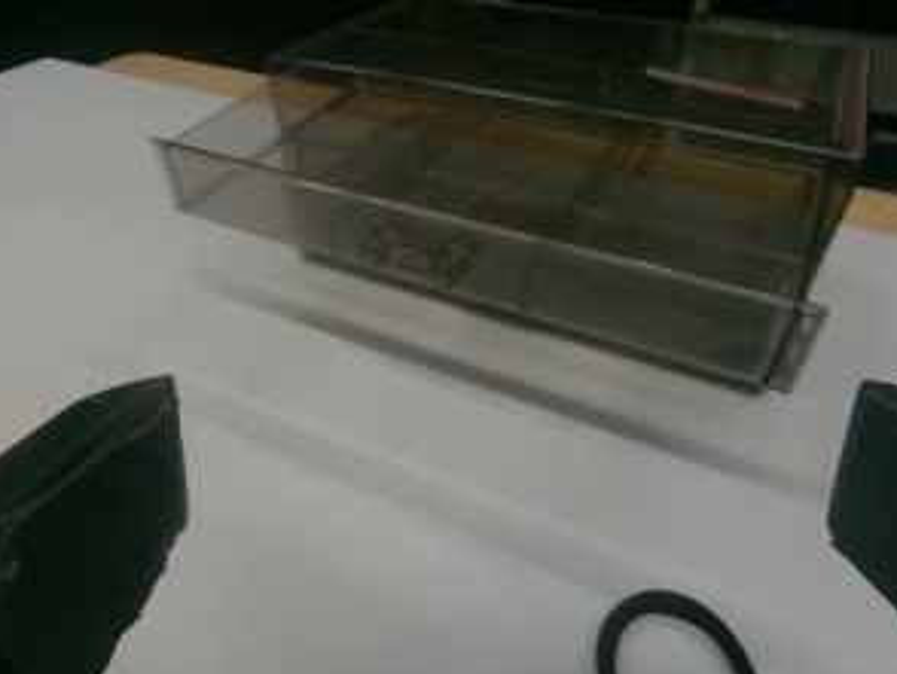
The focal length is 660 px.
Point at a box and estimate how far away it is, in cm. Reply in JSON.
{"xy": [572, 169], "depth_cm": 24.6}
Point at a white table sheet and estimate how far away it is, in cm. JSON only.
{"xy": [465, 477], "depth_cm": 24.8}
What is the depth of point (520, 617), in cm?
20.7
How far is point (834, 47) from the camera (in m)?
0.293
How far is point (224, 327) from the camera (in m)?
0.314
